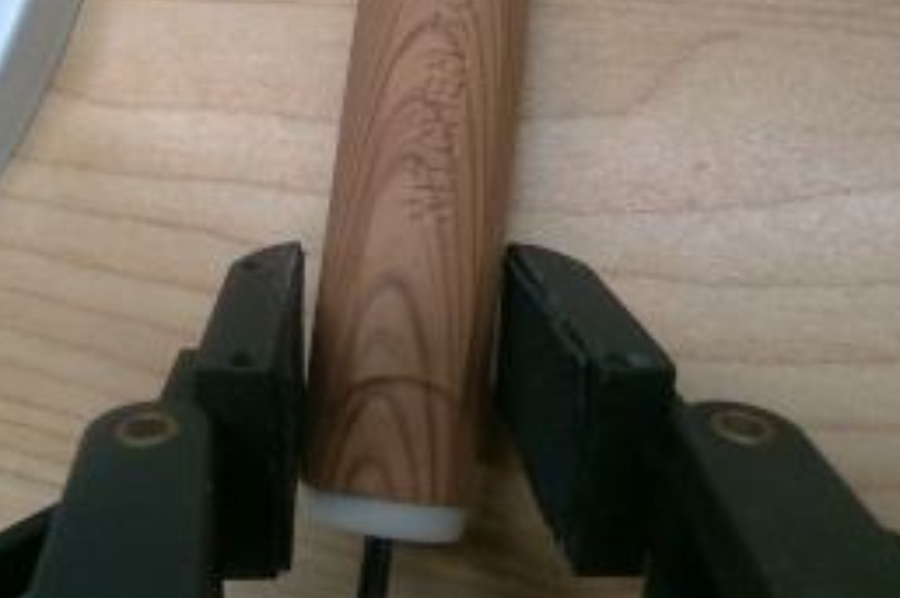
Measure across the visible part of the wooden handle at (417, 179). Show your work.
Physical size ≈ 2.0 cm
Endpoints: (337, 170), (507, 189)
Size in the image = √((507 - 337)² + (189 - 170)²) = 171 px
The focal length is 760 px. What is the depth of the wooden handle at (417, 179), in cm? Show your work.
Depth = focal length × physical size / size in the image = 760 × 2.0 / 171 = 8.9 cm
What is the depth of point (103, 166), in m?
0.131
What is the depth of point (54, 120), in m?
0.135
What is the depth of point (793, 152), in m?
0.104
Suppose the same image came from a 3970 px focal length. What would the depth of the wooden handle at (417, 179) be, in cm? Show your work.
Depth = focal length × physical size / size in the image = 3970 × 2.0 / 171 = 46.4 cm
